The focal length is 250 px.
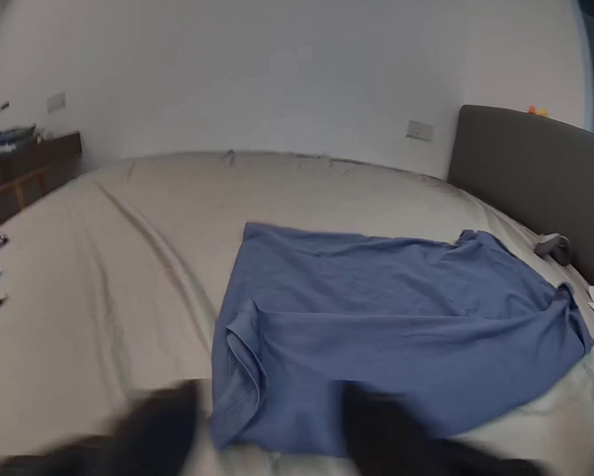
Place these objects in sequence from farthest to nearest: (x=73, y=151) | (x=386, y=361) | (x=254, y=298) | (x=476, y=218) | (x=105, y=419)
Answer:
(x=73, y=151) > (x=476, y=218) > (x=254, y=298) > (x=386, y=361) > (x=105, y=419)

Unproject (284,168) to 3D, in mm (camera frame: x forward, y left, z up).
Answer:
(959, 44, 272)

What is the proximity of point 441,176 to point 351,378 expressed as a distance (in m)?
1.594

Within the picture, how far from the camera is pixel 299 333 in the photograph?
0.247 meters

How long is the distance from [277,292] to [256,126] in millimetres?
1144

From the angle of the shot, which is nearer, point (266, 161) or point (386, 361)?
point (386, 361)

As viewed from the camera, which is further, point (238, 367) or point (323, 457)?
point (238, 367)

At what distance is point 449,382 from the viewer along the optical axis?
202 mm

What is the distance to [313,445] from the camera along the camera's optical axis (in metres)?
0.142

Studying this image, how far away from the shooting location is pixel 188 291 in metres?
0.283

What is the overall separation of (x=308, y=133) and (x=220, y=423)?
1.329 metres

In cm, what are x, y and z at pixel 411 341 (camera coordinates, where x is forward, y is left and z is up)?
(25.1, -13.4, -11.3)

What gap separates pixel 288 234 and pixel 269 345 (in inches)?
9.75

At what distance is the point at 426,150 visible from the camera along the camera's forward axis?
1.346 meters

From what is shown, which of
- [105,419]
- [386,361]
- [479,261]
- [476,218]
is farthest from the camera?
[476,218]

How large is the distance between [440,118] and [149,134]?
5.435 feet

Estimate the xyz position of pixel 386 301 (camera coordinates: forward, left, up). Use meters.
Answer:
(0.311, -0.120, -0.080)

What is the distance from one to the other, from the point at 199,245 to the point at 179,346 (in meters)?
0.205

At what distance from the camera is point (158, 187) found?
678mm

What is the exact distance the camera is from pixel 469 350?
241 millimetres

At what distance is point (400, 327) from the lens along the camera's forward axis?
27.1cm

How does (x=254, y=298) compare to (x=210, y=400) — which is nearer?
(x=210, y=400)

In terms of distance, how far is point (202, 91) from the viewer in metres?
1.103
